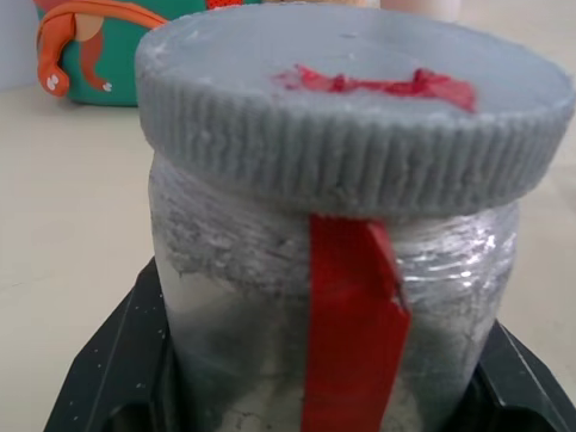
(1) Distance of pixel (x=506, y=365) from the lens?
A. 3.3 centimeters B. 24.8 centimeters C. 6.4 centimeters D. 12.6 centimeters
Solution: C.
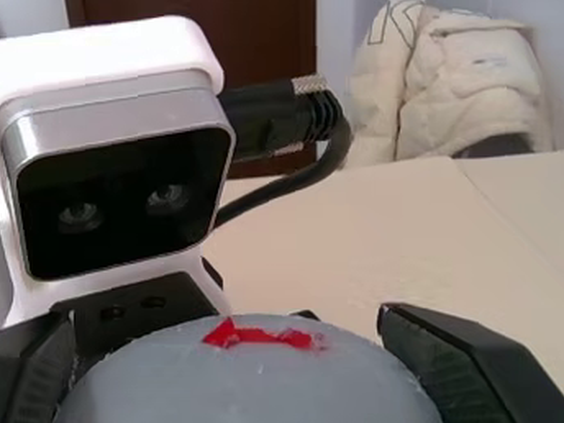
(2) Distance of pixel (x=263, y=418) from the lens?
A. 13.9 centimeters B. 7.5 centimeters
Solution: B.
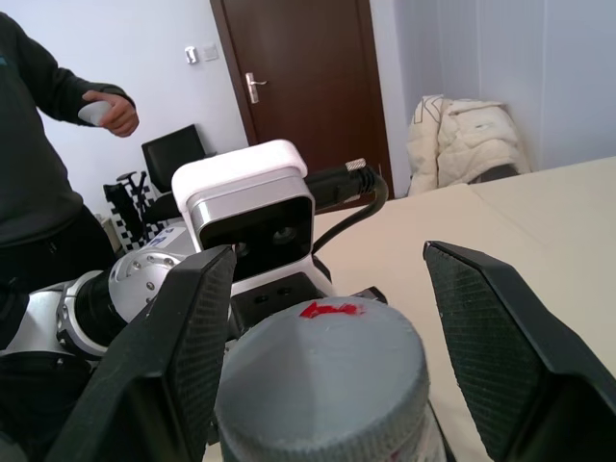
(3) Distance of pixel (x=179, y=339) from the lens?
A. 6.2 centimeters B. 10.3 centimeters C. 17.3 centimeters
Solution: A.
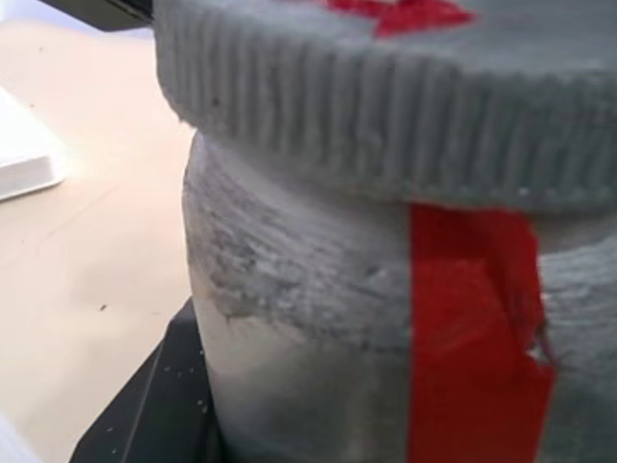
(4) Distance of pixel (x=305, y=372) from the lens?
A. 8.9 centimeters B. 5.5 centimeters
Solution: B.
